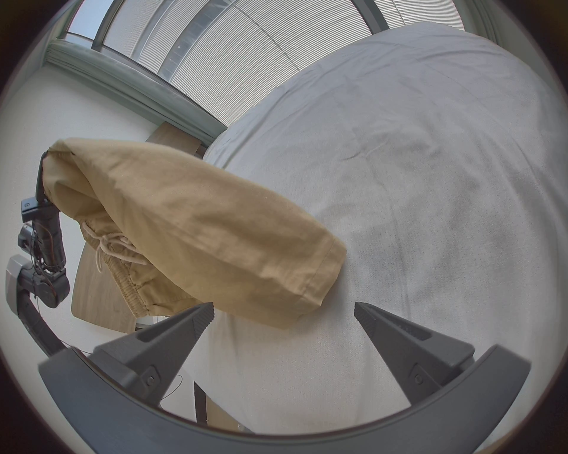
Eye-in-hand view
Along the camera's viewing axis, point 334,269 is 13.9cm out.
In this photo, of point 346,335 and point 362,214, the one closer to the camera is point 346,335.
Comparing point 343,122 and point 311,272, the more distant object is point 343,122.
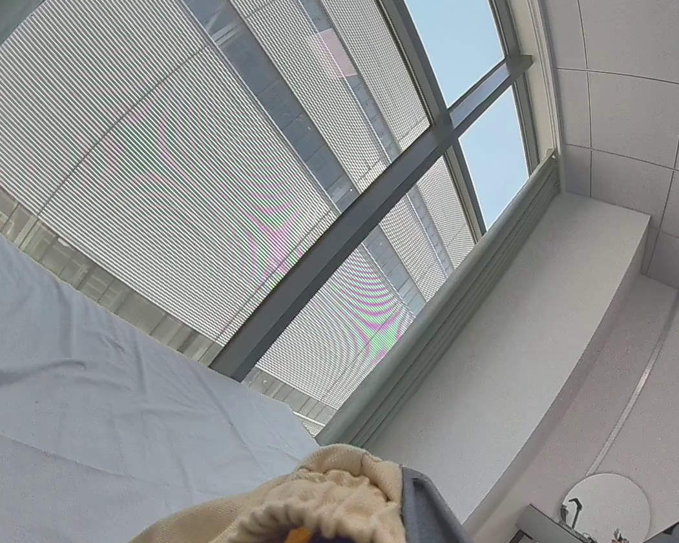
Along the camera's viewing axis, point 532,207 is 223.6cm out.
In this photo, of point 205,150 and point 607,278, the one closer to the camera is point 205,150.
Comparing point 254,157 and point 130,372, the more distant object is point 254,157.
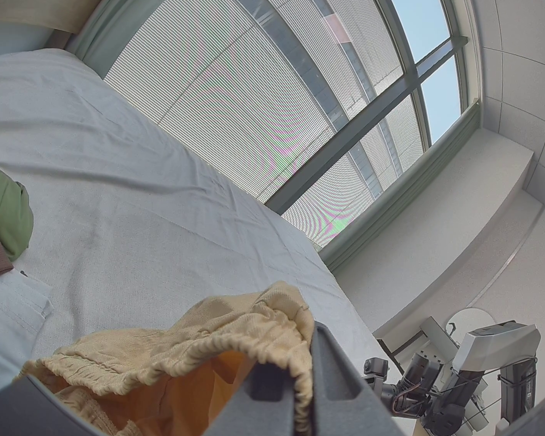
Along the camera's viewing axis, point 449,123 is 163.1cm out.
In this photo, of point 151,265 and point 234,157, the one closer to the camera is point 151,265.
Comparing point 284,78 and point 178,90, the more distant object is point 284,78.
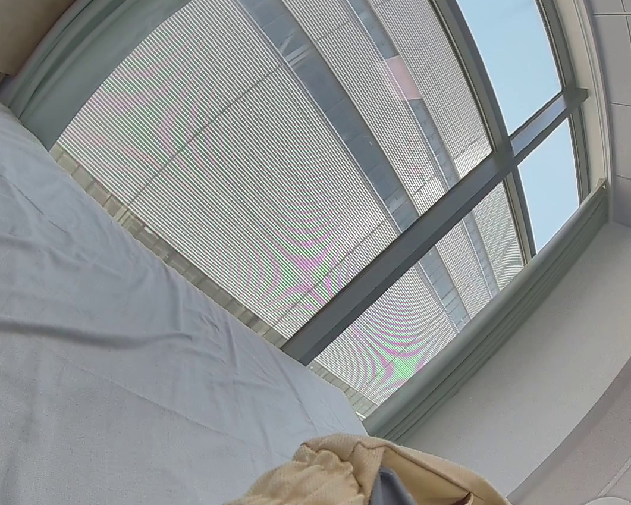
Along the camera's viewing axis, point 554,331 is 172.8cm out.
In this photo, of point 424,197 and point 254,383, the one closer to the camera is point 254,383.
